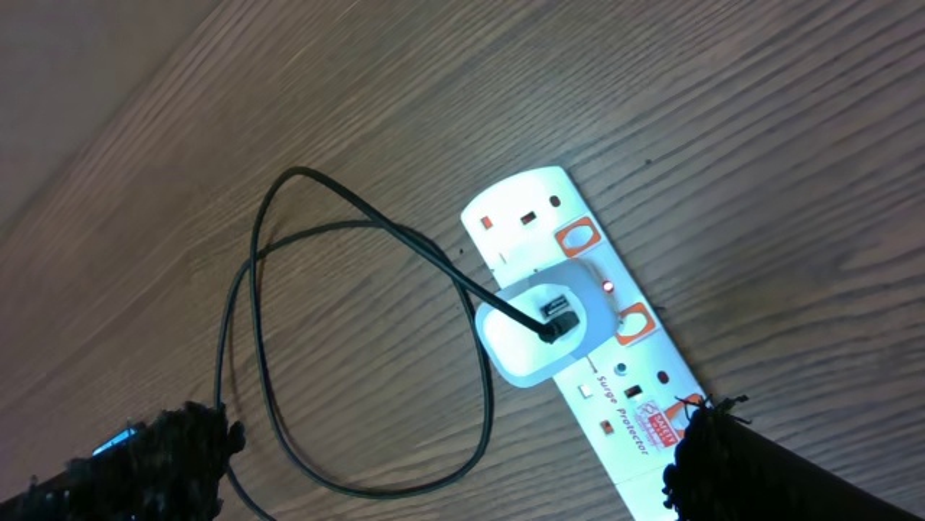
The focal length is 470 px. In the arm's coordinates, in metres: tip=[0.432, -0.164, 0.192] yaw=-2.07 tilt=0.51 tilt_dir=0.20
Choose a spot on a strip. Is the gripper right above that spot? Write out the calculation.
Strip: pixel (604, 258)
Spot straight below the gripper: (549, 328)
Offset right in the picture ≈ 0.020 m
Offset up in the picture ≈ 0.029 m
Picture right, in the arm's axes = (cos(yaw), sin(yaw)) = (cos(-2.07), sin(-2.07)) = (-0.479, -0.878)
Picture up, in the arm's axes = (-sin(yaw), cos(yaw)) = (0.878, -0.479)
Move = offset right * picture right + offset up * picture up = 0.020 * (-0.479, -0.878) + 0.029 * (0.878, -0.479) = (0.016, -0.031) m
Target = tip + move = (0.432, -0.164) + (0.016, -0.031) = (0.448, -0.195) m
Distance to move = sqrt(0.016^2 + (-0.031)^2) = 0.035 m
Lined up (within 0.02 m)? 0.035 >= 0.02, so no
